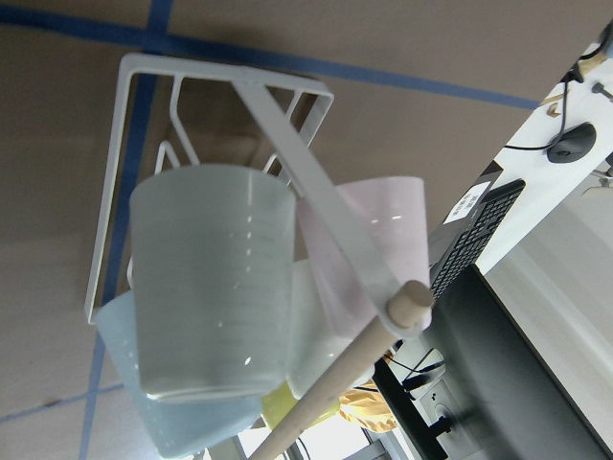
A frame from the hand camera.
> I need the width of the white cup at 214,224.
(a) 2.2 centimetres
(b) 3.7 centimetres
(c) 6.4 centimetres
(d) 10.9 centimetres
c
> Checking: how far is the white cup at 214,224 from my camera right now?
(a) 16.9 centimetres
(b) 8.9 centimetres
a
